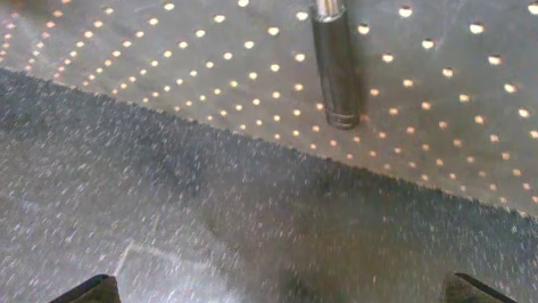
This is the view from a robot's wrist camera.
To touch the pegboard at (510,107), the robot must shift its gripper ninety-nine millimetres to the right, twenty millimetres up and eighty-five millimetres forward.
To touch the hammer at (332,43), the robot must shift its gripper twenty millimetres to the right, forty-six millimetres up and eighty-six millimetres forward.
